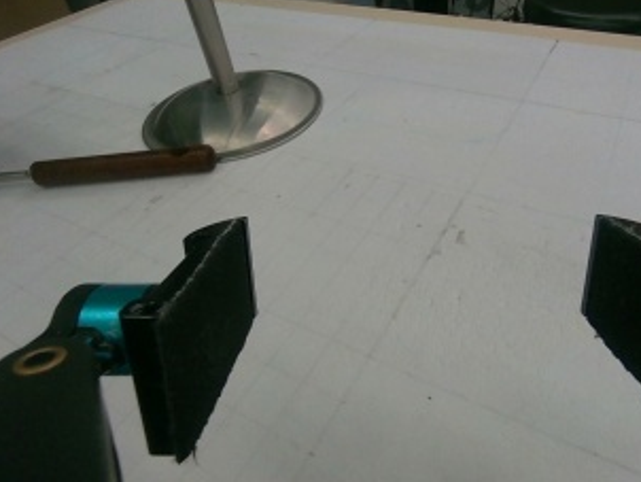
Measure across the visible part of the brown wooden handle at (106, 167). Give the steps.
Physical span ≈ 12.8 cm
Endpoints: (30, 175), (214, 157)
Apparent span = √((214 - 30)² + (175 - 157)²) = 185 px
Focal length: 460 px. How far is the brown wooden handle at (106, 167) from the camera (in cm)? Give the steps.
Distance from the camera = focal length × physical span / apparent span = 460 × 12.8 / 185 = 31.8 cm
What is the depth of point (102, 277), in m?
0.256
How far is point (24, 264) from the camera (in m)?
0.268
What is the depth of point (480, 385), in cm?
19.3
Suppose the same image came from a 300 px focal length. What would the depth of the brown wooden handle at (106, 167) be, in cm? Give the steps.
Distance from the camera = focal length × physical span / apparent span = 300 × 12.8 / 185 = 20.8 cm
